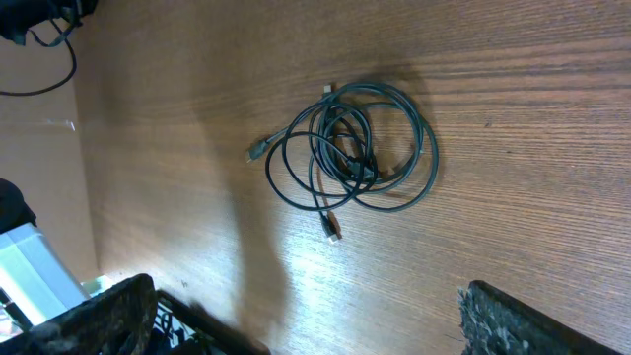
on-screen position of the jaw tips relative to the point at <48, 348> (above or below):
above
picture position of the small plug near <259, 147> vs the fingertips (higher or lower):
higher
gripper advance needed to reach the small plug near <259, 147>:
28.1 centimetres
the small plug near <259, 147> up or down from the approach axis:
down
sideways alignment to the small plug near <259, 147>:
6.3 centimetres to the left
